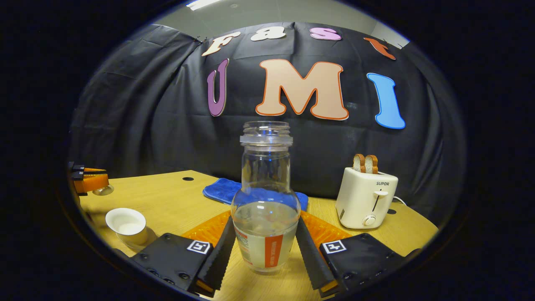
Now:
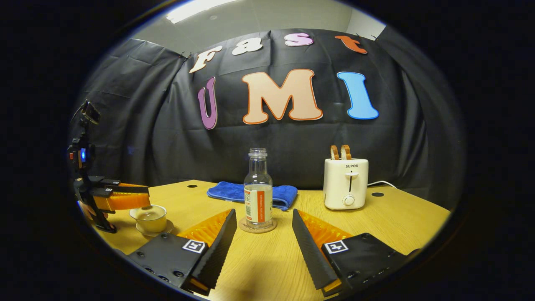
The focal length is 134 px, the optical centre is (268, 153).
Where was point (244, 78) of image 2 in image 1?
[262, 64]
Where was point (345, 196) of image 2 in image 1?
[366, 216]
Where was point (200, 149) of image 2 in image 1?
[202, 138]
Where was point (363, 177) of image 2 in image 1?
[389, 197]
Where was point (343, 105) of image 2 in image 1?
[371, 109]
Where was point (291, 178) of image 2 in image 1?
[302, 183]
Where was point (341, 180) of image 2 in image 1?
[367, 198]
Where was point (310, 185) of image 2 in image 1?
[322, 193]
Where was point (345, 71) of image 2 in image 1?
[374, 73]
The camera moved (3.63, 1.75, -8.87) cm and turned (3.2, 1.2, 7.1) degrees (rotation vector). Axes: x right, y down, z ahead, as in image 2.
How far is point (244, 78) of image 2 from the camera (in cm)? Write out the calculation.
Same point in image 1: (262, 64)
Lens distortion: too large to triangulate
Depth: about 63.2 cm
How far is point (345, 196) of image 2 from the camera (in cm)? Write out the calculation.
Same point in image 1: (366, 216)
Lens distortion: too large to triangulate
Depth: about 30.6 cm
